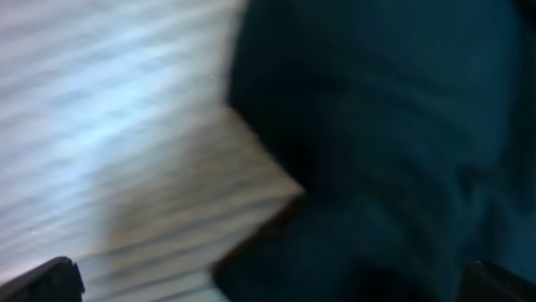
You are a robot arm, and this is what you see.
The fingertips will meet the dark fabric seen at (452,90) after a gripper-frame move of 82 mm right, 12 mm up and 103 mm forward.
